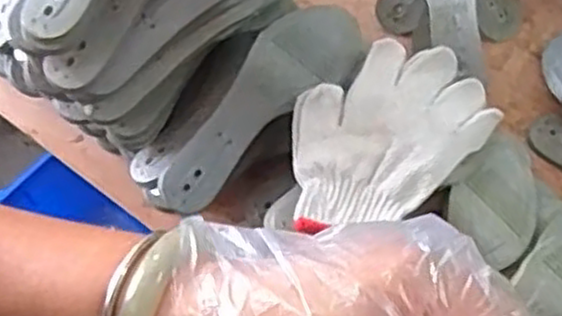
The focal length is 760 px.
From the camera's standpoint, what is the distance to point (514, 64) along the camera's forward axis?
824 millimetres

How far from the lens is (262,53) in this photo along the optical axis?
26.20 inches

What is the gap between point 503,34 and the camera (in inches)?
32.67

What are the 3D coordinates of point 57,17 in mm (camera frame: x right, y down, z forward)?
(-172, -108, 579)

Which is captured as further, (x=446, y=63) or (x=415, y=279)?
(x=446, y=63)

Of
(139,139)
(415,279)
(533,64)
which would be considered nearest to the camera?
(415,279)

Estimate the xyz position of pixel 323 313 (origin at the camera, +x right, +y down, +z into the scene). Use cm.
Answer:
(1.5, 5.3, 25.8)

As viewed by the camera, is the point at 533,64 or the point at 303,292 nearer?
the point at 303,292

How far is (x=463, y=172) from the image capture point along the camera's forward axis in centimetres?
64.6

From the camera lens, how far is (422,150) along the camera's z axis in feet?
2.079

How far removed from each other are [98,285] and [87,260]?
0.012 m

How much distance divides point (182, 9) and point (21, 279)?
39.0 centimetres

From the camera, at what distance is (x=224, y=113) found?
68.4cm

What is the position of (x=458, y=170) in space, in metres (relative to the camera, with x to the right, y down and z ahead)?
(0.149, 0.011, 0.642)

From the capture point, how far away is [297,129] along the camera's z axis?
2.182 ft

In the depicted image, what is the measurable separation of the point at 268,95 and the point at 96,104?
0.152 meters

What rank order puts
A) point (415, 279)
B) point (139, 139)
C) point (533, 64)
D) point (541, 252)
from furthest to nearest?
point (533, 64)
point (139, 139)
point (541, 252)
point (415, 279)

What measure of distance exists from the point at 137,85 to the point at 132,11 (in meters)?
0.066

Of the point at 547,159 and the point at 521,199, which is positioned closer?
the point at 521,199

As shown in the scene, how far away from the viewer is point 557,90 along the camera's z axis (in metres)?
0.755

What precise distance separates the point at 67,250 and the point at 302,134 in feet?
1.238

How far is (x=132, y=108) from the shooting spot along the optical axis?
69.4 centimetres

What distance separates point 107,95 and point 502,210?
0.353 metres
